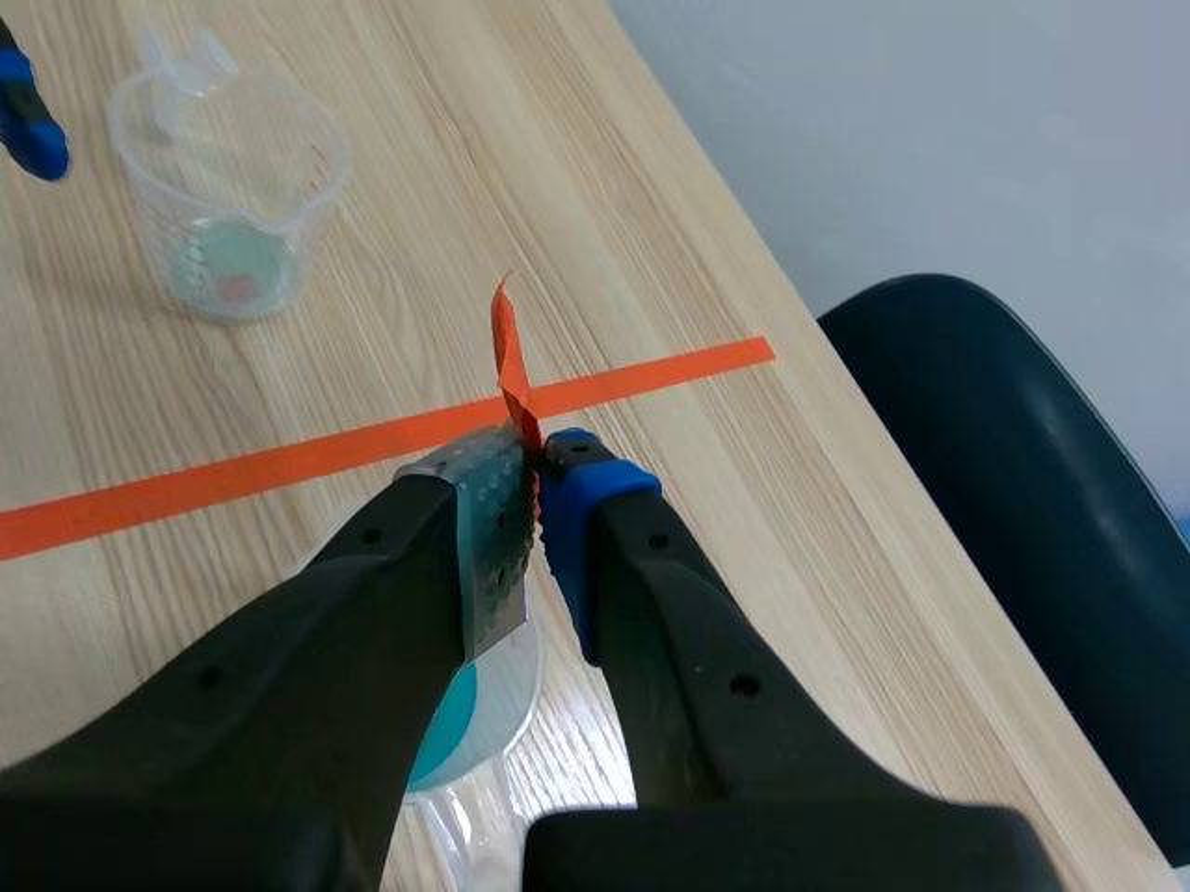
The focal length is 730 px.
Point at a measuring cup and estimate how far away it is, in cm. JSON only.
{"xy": [237, 162], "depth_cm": 40.4}
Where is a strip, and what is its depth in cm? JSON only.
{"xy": [47, 524], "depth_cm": 28.7}
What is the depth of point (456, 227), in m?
0.45
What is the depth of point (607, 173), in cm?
53.5
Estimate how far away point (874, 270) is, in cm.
111.4
